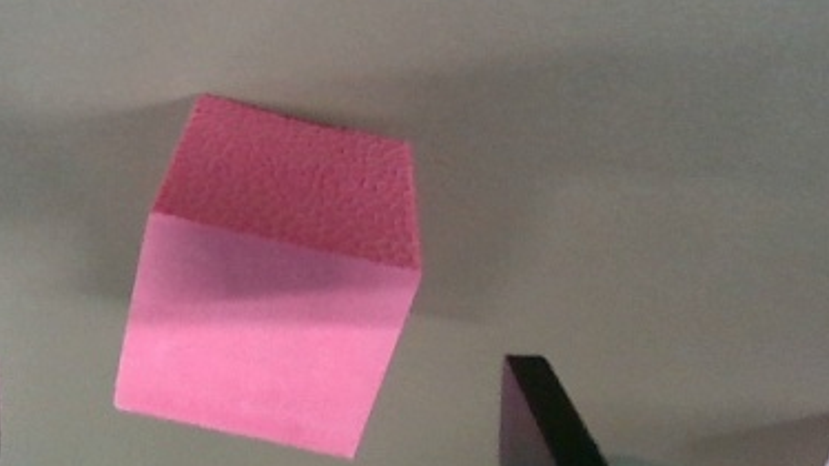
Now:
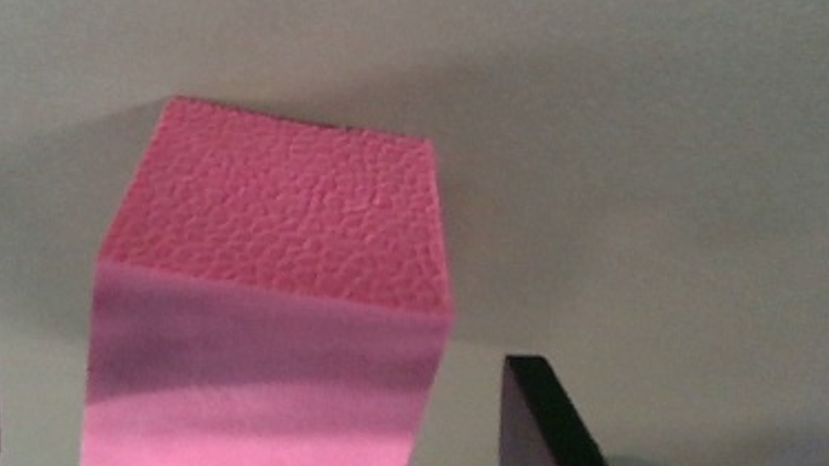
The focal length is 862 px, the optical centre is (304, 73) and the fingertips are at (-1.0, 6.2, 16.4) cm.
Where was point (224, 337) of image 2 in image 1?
[242, 281]
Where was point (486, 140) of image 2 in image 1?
[454, 144]
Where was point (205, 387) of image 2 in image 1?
[223, 322]
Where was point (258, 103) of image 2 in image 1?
[270, 103]
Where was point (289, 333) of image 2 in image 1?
[294, 280]
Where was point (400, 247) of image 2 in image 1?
[382, 220]
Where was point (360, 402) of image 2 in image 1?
[344, 340]
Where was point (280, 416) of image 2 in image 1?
[280, 348]
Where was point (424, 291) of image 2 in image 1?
[400, 253]
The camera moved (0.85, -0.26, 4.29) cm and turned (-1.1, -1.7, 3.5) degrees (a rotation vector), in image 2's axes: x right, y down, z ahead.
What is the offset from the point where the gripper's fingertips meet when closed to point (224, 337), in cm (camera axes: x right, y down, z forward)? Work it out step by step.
In image 1: (242, 281)
Lens distortion: small
With the camera's turn undone = (242, 281) rotated by (1.1, 1.7, -3.5) degrees = (280, 266)
Shift in y = 266 - 337 = -71 px
Pixels from centre = 266 - 73 = 193 px
Depth = (focal length · move down - pixels from centre · move ahead) / shift = (862 · (-0.26) - 193 · 4.29) / (-71) = (-224.12 - 827.97) / (-71) = -1052.09 / (-71) = 14.8 cm
Right of the camera = (x - centre x) · depth / focal length = (224 - 304) · 14.8 / 862 = -1.4 cm
Down from the camera = (y - centre y) · depth / focal length = (337 - 73) · 14.8 / 862 = 4.5 cm
Offset = (right, down, depth) - fingertips = (-1.4, 4.5, 14.8) - (-1.0, 6.2, 16.4) = (-0.4, -1.7, -1.6) cm
Between the fingers? no
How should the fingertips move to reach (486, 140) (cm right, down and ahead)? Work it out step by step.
In image 1: (454, 144)
Lens distortion: small
With the camera's turn undone = (454, 144) rotated by (1.1, 1.7, -3.5) degrees = (484, 118)
Shift in y = 118 - 140 = -22 px
Pixels from centre = 118 - 73 = 45 px
Depth = (focal length · move down - pixels from centre · move ahead) / shift = (862 · (-0.26) - 45 · 4.29) / (-22) = (-224.12 - 193.05) / (-22) = -417.17 / (-22) = 19.0 cm
Right of the camera = (x - centre x) · depth / focal length = (486 - 304) · 19.0 / 862 = 4.0 cm
Down from the camera = (y - centre y) · depth / focal length = (140 - 73) · 19.0 / 862 = 1.5 cm
Offset = (right, down, depth) - fingertips = (4.0, 1.5, 19.0) - (-1.0, 6.2, 16.4) = (5.0, -4.7, 2.6) cm
Between the fingers? no
